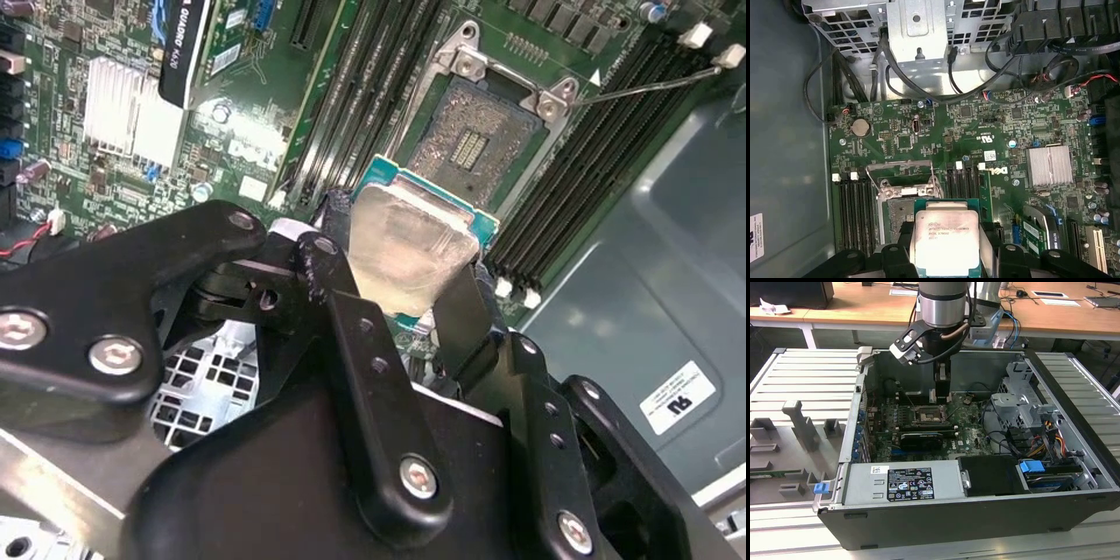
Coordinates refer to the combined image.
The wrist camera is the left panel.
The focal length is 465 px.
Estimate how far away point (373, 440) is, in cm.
6.4
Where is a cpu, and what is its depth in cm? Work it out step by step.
Location: (408, 243)
Edges: (350, 215), (454, 275)
Apparent span = √((454 − 350)² + (275 − 215)²) = 120 px
Real span ≈ 3.9 cm
Depth = focal length × real span ÷ apparent span = 465 × 3.9 ÷ 120 = 15.1 cm
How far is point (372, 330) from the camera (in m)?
0.087
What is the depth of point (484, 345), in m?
0.125
